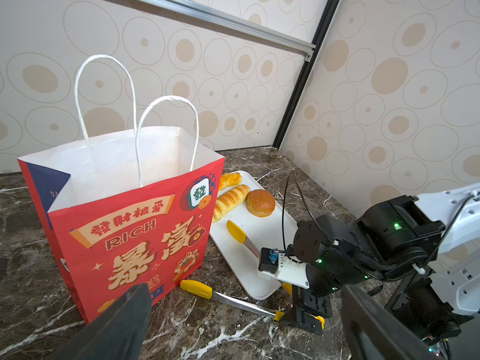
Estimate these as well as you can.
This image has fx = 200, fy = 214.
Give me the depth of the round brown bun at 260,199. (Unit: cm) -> 62.8 cm or so.
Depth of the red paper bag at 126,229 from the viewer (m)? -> Somewhere near 0.233 m.
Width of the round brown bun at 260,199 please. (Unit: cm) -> I'd say 9.1 cm.
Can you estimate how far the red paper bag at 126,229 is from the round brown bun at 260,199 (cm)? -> Close to 43.6 cm.
